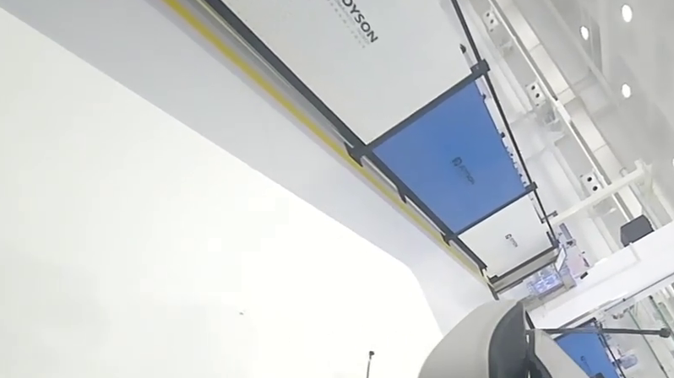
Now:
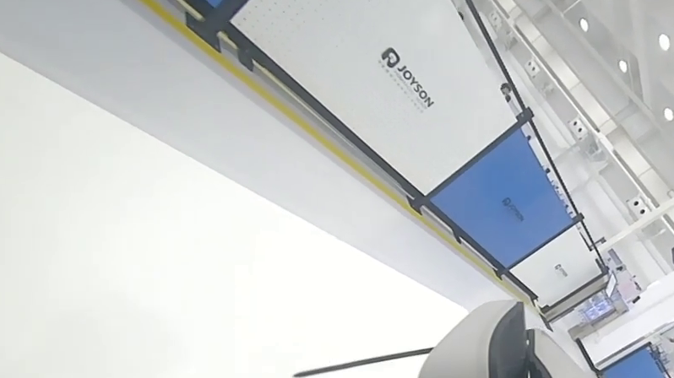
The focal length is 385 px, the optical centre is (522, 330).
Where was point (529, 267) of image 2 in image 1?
[479, 235]
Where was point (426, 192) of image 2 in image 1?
[367, 141]
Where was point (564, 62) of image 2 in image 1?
[524, 19]
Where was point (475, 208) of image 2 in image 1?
[423, 165]
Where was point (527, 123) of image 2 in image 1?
[482, 78]
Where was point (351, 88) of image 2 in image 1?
[283, 9]
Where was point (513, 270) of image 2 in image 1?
[462, 236]
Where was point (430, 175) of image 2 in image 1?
[372, 122]
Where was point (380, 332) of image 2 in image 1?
[299, 280]
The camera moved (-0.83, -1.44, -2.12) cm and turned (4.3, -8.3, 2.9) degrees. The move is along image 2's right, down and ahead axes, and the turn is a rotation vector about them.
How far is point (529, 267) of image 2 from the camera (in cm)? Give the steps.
Match in image 1: (479, 235)
Lens distortion: small
With the camera's turn undone = (479, 235) rotated by (-4.3, 8.3, -2.9) degrees = (531, 267)
Shift in x = 531 - 529 = 2 px, too small to triangulate
Estimated depth: about 373.1 cm
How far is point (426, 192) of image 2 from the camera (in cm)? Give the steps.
Match in image 1: (367, 141)
Lens distortion: small
With the camera's turn undone = (367, 141) rotated by (-4.3, 8.3, -2.9) degrees = (425, 189)
Shift in y = 189 - 192 = -3 px, too small to triangulate
Estimated depth: about 254.3 cm
